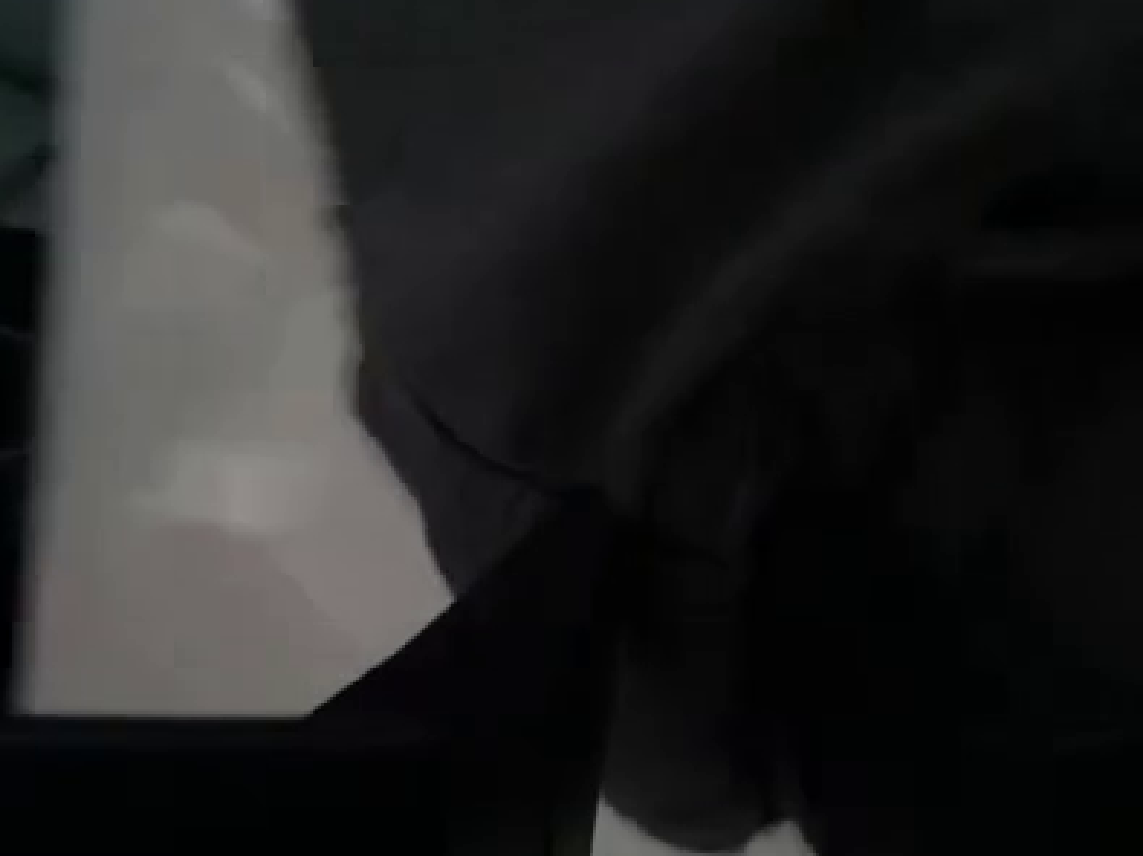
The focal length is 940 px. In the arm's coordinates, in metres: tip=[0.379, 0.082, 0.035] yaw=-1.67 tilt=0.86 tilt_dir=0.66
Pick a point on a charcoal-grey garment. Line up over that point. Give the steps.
Charcoal-grey garment: at (927, 163)
Going straight down, the gripper lands at: (683, 518)
Gap right in the image ≈ 0.026 m
Gap up in the image ≈ 0.044 m
Image right, in the arm's axes = (cos(yaw), sin(yaw)) = (cos(-1.67), sin(-1.67)) = (-0.099, -0.995)
Image up, in the arm's axes = (-sin(yaw), cos(yaw)) = (0.995, -0.099)
Move = gap right * image right + gap up * image up = 0.026 * (-0.099, -0.995) + 0.044 * (0.995, -0.099) = (0.041, -0.030) m
Target = tip + move = (0.379, 0.082) + (0.041, -0.030) = (0.420, 0.052) m
Length of the move = sqrt(0.041^2 + (-0.030)^2) = 0.051 m
Already lined up (within 0.02 m)? 0.051 >= 0.02, so no
